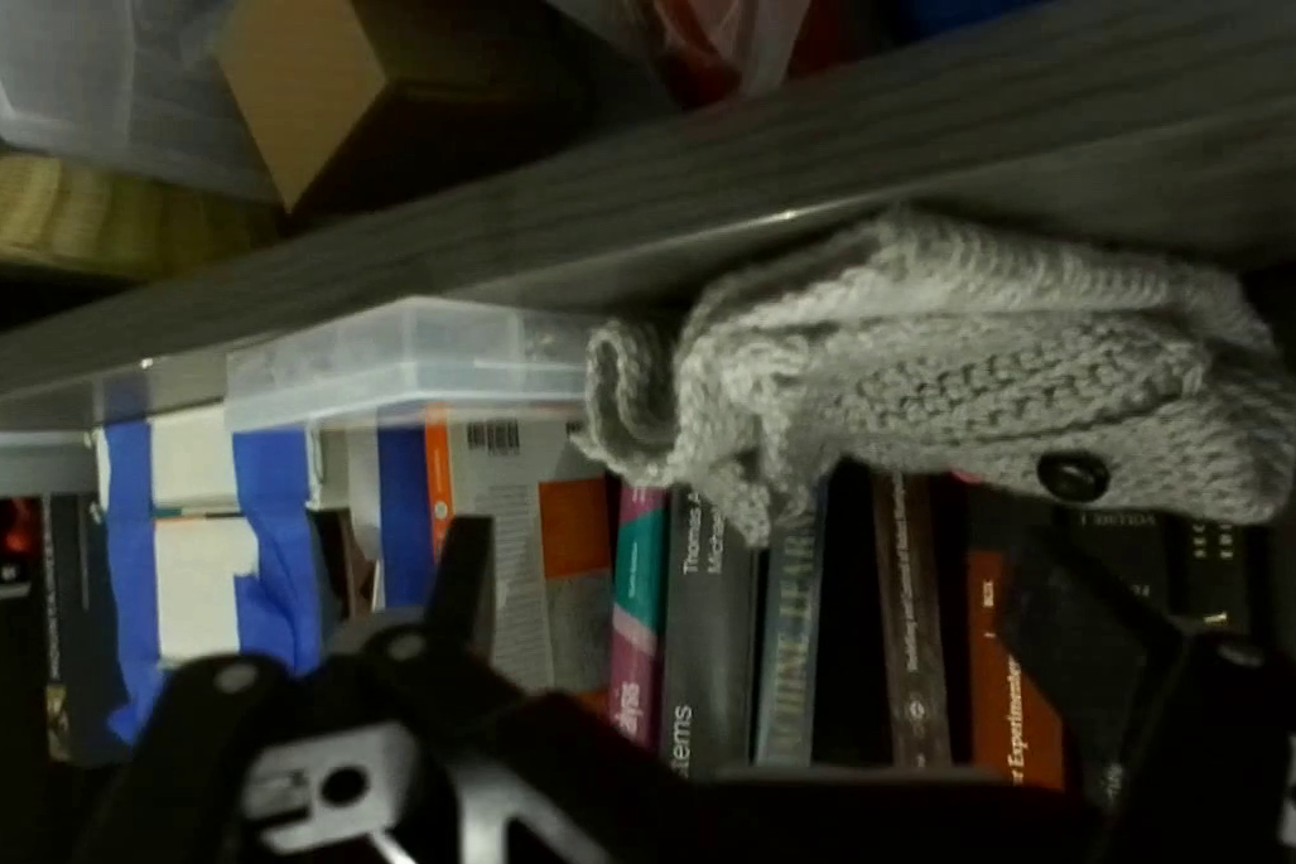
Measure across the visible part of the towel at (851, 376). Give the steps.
Real size ≈ 19.4 cm
Opposite edges: (586, 387), (1279, 359)
Apparent size = √((1279 - 586)² + (387 - 359)²) = 694 px
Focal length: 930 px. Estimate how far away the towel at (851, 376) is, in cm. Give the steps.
Depth = focal length · real size / apparent size = 930 · 19.4 / 694 = 26.0 cm
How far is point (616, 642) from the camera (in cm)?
39.5
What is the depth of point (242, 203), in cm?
59.4
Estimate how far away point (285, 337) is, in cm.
25.3
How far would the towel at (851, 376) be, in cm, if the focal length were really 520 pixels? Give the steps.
Depth = focal length · real size / apparent size = 520 · 19.4 / 694 = 14.5 cm
